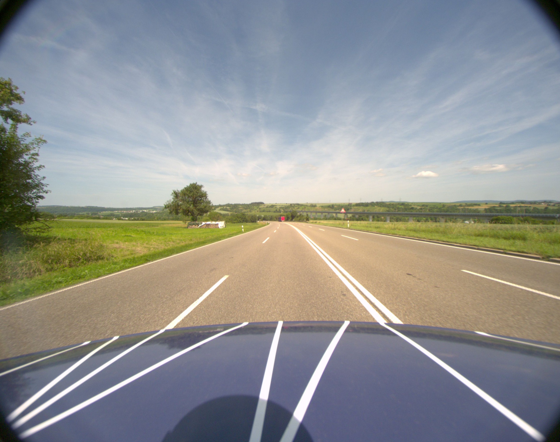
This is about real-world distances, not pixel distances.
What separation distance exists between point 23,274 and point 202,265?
5065 mm

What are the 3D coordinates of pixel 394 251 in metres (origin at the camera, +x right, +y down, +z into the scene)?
(5.32, 1.33, 9.19)

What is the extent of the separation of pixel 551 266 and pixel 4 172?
17654 millimetres

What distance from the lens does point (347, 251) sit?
379 inches

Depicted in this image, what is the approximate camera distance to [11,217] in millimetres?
6449

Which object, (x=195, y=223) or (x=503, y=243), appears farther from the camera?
(x=195, y=223)

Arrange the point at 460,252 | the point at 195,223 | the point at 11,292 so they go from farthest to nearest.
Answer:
the point at 195,223 > the point at 460,252 > the point at 11,292

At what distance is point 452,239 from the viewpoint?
11168 mm

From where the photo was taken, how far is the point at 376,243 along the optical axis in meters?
12.3

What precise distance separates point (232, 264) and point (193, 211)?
44496 mm

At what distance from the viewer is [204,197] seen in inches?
1977

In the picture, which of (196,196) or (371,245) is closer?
(371,245)

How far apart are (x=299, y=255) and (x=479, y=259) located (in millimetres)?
6598

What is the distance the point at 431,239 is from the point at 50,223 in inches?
726

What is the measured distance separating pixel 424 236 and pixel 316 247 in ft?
25.6

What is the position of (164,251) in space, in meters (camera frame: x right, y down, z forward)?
(-6.58, 1.59, 11.12)

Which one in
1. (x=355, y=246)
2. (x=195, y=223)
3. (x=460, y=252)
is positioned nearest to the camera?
(x=460, y=252)

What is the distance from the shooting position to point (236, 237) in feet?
68.1

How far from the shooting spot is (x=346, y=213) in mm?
32463

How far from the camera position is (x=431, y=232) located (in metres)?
14.1

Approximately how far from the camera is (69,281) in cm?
565

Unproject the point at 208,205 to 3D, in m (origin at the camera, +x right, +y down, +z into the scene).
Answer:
(-18.80, -4.56, 51.02)

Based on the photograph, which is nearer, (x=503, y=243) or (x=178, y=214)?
(x=503, y=243)
